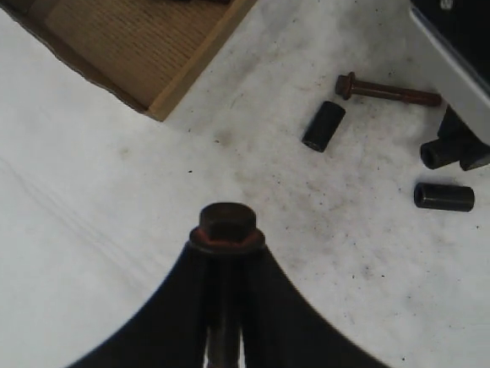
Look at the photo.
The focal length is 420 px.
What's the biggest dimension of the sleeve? Roughly 1.4 inches
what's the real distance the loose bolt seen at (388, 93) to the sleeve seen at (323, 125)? Roughly 2.0 inches
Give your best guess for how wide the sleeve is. Roughly 0.7 inches
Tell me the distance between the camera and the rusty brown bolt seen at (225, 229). Roughly 4.1 inches
